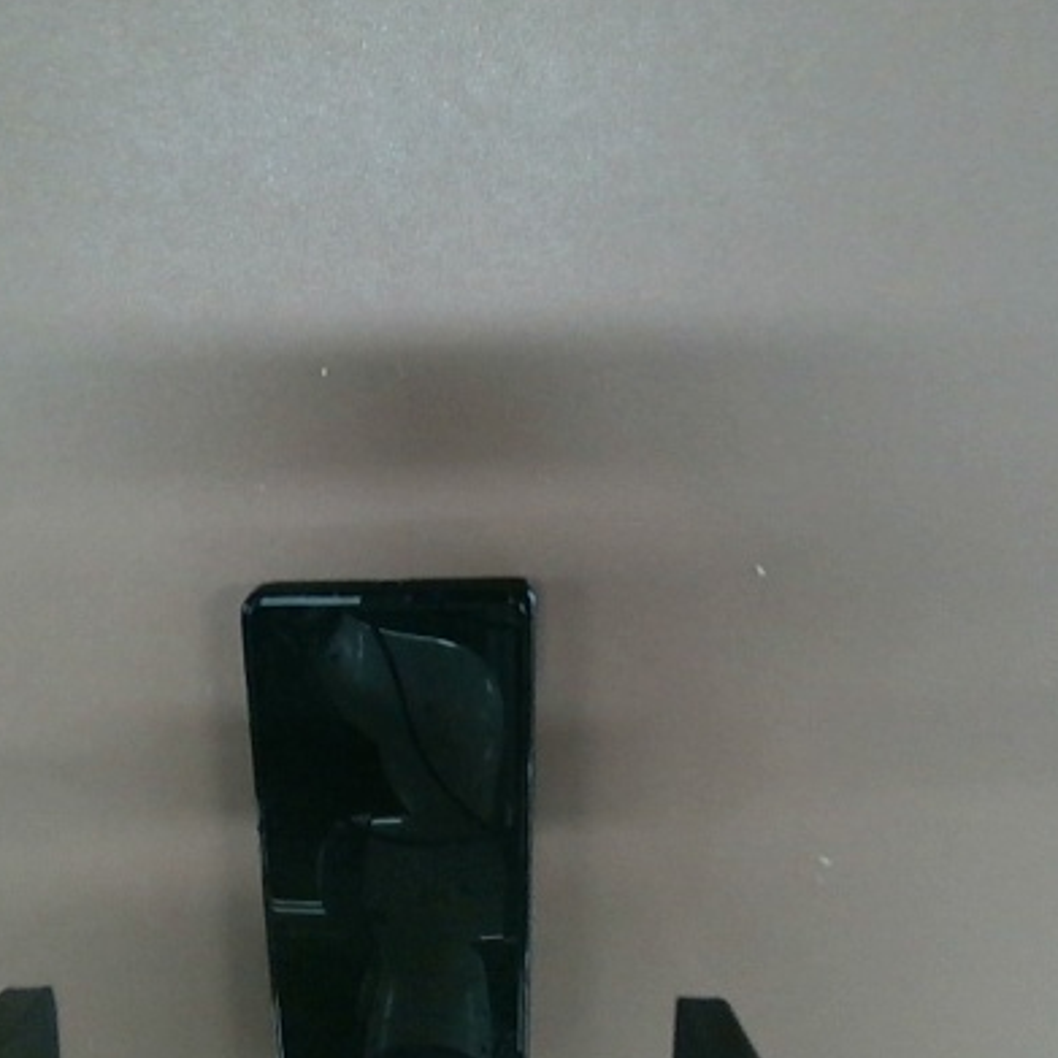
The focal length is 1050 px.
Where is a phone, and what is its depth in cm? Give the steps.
Location: (393, 842)
Edge pixels: (261, 846), (531, 846)
Apparent size = 531 − 261 = 270 px
Physical size ≈ 7.0 cm
Depth = focal length × physical size ÷ apparent size = 1050 × 7.0 ÷ 270 = 27.2 cm
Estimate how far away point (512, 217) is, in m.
0.230
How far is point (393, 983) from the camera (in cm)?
28.4
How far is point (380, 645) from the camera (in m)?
0.252
